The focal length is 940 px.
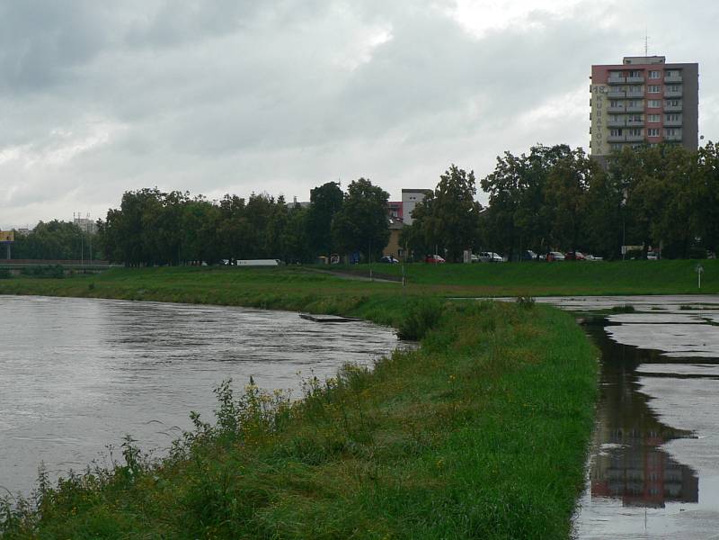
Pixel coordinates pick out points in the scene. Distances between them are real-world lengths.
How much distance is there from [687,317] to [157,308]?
1794 inches

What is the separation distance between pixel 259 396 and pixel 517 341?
10239mm

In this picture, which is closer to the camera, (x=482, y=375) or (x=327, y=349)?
(x=482, y=375)

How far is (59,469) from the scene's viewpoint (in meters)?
16.9

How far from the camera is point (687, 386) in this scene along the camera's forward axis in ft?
67.4

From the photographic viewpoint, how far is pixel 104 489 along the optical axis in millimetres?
13000

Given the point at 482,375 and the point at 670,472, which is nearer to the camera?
the point at 670,472

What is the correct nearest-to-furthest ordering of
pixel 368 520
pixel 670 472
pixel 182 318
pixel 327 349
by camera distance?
pixel 368 520 < pixel 670 472 < pixel 327 349 < pixel 182 318

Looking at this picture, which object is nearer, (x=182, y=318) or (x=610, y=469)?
(x=610, y=469)

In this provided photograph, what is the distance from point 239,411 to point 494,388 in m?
5.10

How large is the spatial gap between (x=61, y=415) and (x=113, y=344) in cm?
2002

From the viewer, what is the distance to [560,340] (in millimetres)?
28562

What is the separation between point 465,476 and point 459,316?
109 feet

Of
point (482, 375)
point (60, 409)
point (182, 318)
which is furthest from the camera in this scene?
point (182, 318)

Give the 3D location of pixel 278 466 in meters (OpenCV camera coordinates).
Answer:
(-1.01, 2.44, 11.68)

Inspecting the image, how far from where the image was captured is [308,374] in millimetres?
29703

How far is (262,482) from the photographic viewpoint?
10508 millimetres

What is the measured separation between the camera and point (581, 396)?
17.7m

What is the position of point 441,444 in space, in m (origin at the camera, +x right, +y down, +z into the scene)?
(1.11, 2.35, 12.70)

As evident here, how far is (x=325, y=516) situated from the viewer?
916cm

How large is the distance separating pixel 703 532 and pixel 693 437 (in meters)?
5.31

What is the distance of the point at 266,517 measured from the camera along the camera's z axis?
907cm

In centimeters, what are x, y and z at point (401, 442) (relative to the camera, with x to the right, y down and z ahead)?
(58, 239, 1306)
